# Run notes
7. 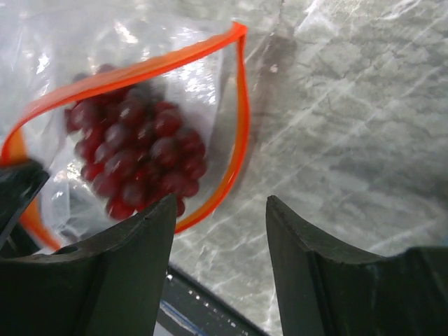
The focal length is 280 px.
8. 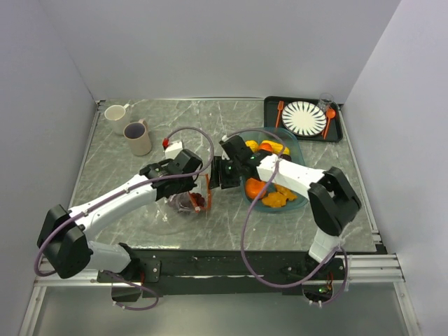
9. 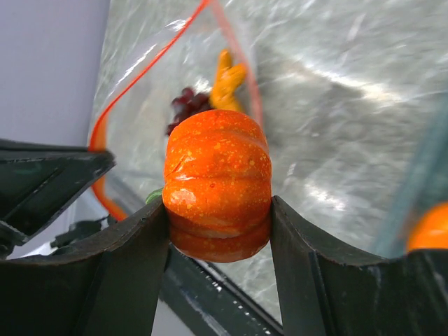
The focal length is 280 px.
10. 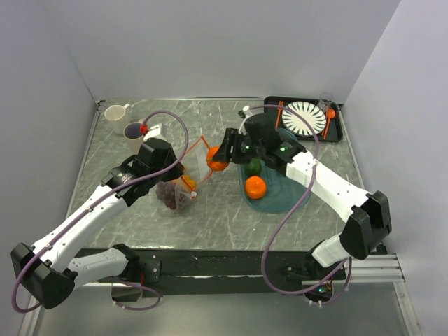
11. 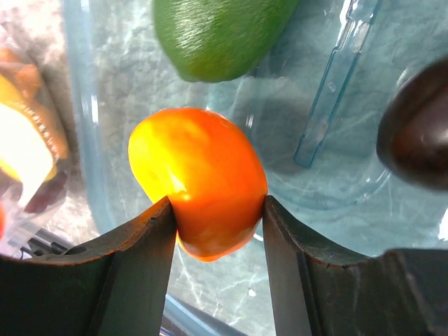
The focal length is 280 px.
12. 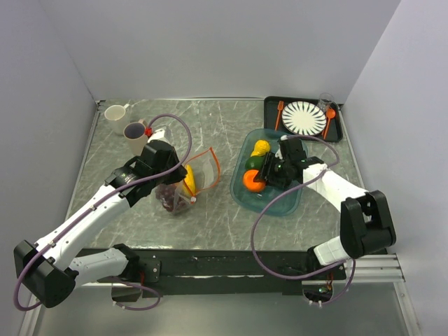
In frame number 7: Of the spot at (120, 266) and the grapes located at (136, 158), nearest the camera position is the spot at (120, 266).
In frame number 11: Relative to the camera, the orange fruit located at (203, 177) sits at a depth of 11.8cm.
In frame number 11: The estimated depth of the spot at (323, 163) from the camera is 18.3cm.
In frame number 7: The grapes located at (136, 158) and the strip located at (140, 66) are 7.4cm apart.
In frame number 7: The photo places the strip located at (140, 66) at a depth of 14.4cm.
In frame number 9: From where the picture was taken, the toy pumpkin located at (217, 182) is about 11.7cm away.
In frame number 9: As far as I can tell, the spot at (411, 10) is 26.4cm from the camera.
